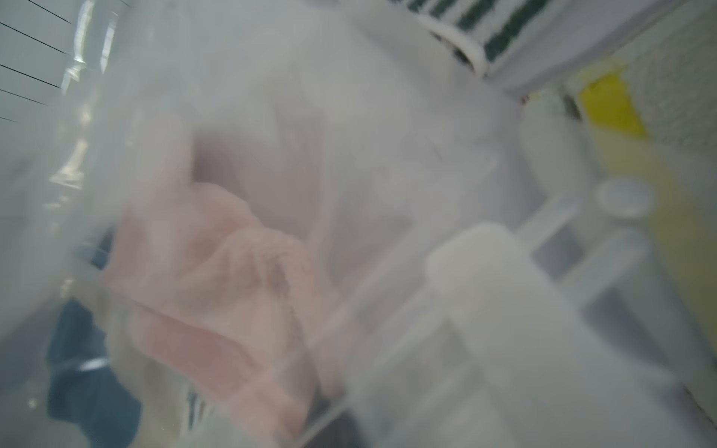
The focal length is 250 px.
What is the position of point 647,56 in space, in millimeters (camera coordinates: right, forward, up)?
(107, 91, 57)

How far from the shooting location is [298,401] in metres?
0.14

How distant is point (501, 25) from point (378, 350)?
0.539 feet

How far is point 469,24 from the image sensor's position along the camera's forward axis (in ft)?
0.40

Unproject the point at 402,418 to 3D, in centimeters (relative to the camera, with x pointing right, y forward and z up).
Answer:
(2.7, 13.0, -9.4)

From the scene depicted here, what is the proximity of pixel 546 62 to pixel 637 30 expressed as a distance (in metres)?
0.03

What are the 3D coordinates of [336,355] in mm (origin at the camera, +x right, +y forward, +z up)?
(-8, 143, -70)

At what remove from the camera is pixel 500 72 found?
0.375ft

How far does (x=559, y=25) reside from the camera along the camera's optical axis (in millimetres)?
109

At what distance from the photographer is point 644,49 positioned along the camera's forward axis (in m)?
0.09

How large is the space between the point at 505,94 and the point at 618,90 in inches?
1.45

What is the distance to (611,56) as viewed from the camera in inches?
3.76

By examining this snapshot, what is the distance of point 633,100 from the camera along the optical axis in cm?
9.1

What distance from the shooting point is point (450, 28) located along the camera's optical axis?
0.405 ft

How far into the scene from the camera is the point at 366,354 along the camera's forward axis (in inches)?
5.61
